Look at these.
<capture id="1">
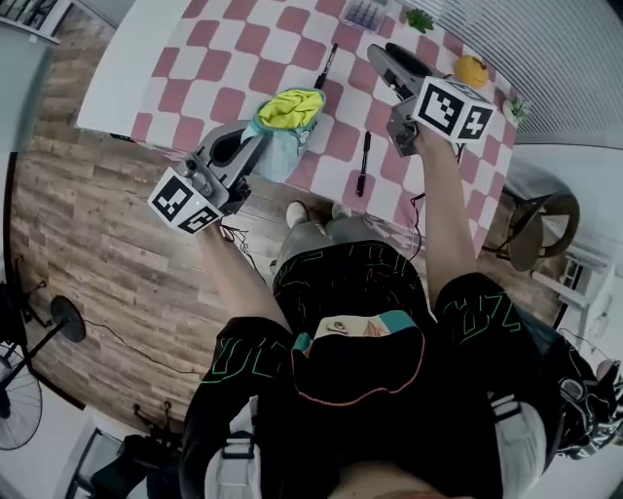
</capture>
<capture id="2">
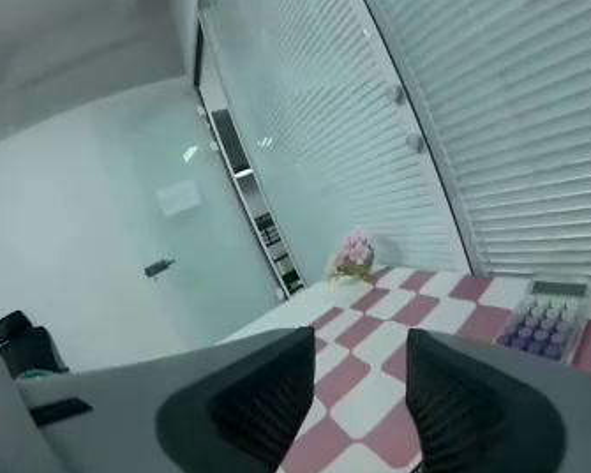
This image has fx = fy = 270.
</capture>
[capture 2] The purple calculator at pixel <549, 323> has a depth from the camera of 0.206 m.
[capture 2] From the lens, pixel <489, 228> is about 0.385 m away.
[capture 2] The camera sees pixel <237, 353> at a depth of 0.081 m.
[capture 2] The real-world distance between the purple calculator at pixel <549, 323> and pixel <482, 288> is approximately 0.176 m.
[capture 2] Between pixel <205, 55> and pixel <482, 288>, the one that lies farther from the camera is pixel <205, 55>.
